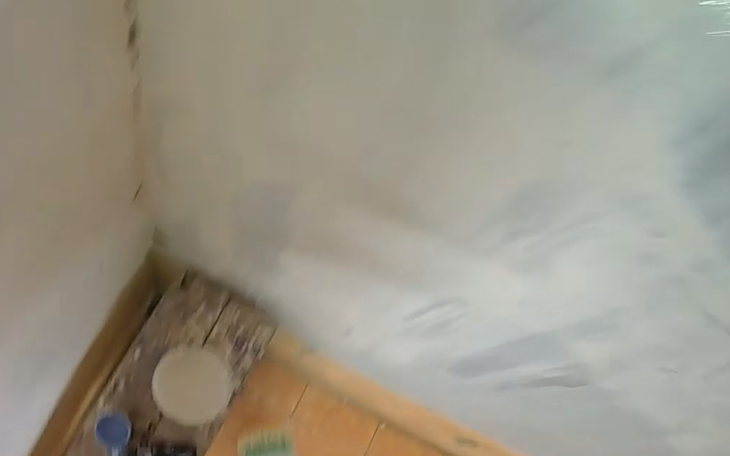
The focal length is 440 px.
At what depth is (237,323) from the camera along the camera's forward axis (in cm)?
91.5

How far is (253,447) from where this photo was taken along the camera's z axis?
49.7 centimetres

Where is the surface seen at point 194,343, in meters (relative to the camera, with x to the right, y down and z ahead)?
(-0.362, 0.246, 0.870)

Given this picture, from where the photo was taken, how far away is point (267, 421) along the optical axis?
50.97 inches

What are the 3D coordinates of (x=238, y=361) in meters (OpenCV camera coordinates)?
(-0.271, 0.290, 0.900)

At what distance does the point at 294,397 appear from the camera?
4.476ft

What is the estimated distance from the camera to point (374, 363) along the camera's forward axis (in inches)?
38.83

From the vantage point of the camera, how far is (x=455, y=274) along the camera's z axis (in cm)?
58.0

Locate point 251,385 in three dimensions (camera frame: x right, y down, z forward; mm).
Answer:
(-360, 508, 1325)

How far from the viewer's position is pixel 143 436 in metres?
0.74

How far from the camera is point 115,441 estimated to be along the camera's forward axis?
2.288ft

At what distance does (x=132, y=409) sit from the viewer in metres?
0.76
